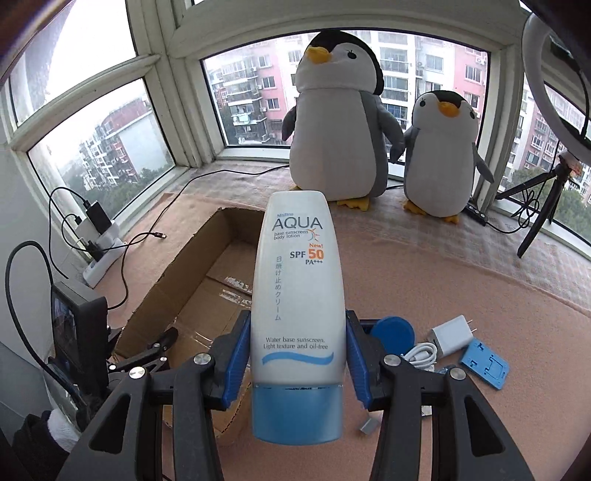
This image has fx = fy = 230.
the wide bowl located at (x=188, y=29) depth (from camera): not visible
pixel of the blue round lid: (x=393, y=333)
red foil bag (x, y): not visible
